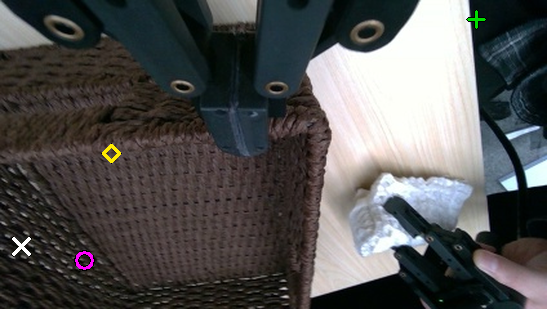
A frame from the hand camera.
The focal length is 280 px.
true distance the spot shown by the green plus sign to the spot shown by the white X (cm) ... 47.3
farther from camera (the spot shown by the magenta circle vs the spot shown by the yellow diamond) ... spot shown by the magenta circle
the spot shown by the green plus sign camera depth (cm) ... 27.1
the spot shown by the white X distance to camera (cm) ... 24.8
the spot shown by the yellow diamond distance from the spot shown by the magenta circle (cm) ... 16.0
